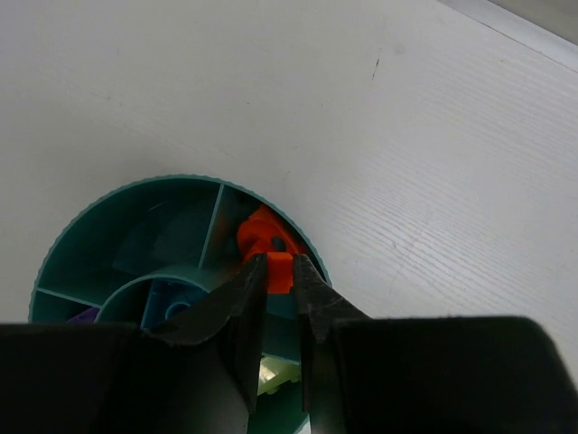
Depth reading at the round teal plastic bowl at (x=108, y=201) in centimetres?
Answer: 16.9
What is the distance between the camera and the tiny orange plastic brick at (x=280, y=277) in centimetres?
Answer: 14.6
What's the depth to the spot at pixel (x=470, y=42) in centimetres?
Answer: 26.0
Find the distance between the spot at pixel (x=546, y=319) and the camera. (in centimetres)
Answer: 26.2
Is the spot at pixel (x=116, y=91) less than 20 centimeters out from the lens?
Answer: no
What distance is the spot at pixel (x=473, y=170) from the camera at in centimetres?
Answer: 26.1
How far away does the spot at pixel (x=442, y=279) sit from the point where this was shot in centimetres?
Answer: 26.2
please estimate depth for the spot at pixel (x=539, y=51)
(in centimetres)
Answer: 26.3
